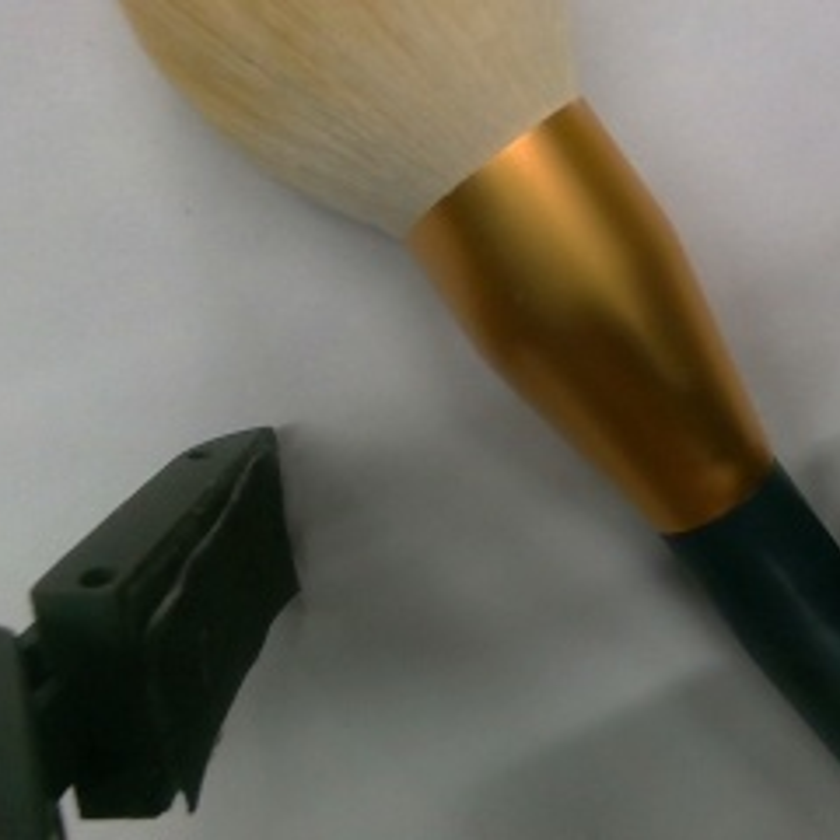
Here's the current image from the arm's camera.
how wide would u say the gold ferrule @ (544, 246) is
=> Around 0.021 m
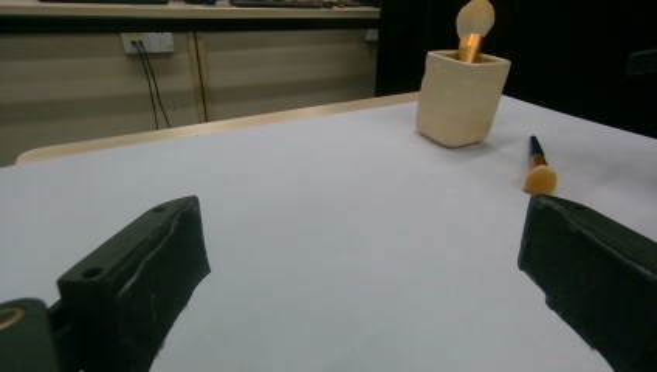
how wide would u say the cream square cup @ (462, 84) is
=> Around 0.098 m
